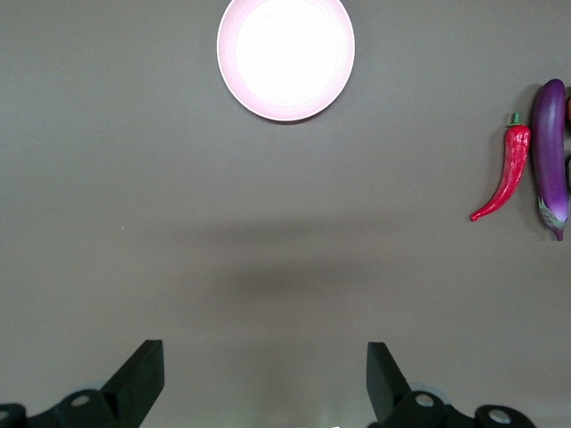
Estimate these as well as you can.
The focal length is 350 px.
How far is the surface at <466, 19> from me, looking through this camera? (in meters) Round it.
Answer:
0.50 meters
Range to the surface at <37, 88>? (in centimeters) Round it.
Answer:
52 centimeters
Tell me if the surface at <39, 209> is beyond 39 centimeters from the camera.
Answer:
yes
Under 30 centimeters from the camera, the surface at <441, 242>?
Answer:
no
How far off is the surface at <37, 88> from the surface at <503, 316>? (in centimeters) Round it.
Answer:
85 centimeters
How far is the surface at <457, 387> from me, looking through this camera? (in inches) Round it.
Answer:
25 inches
